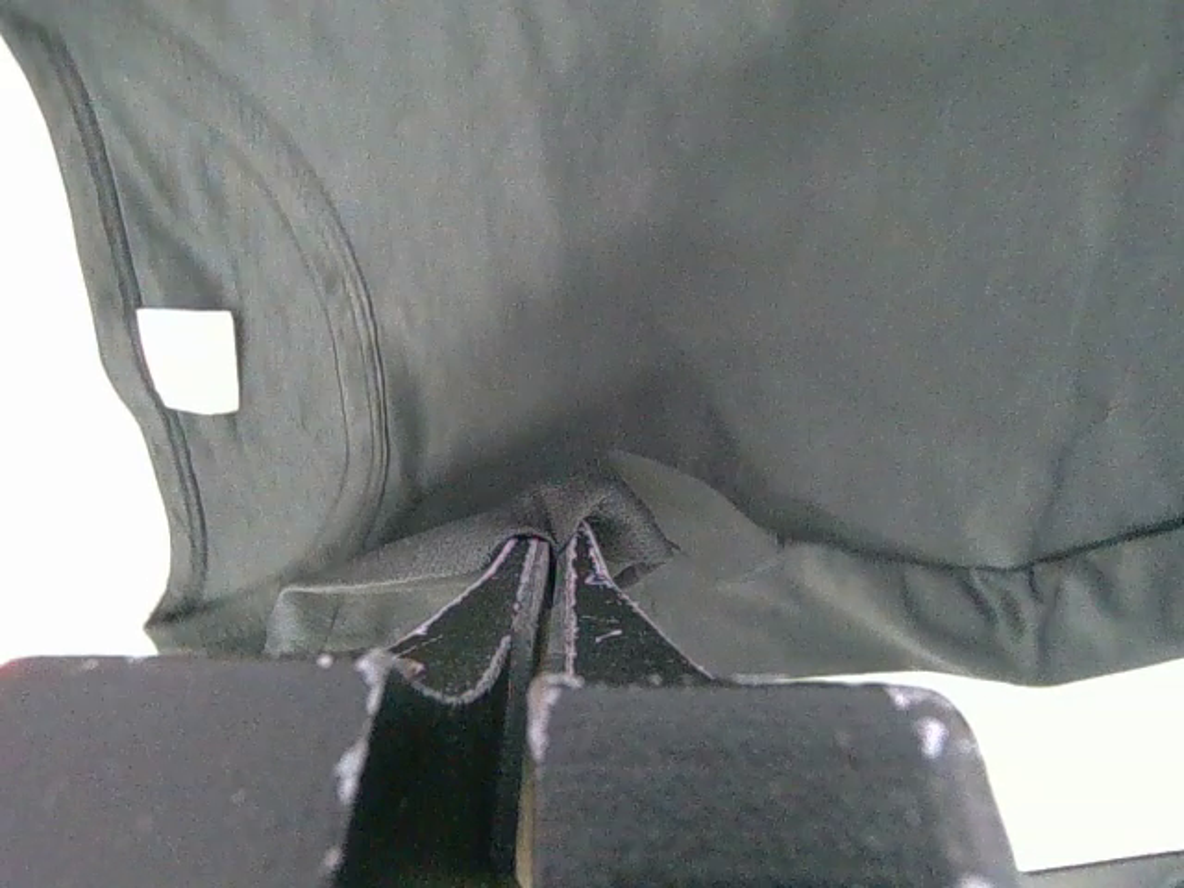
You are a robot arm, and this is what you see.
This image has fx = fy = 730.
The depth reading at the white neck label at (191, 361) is 23.0 centimeters.
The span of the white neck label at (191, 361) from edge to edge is 2.9 centimeters.
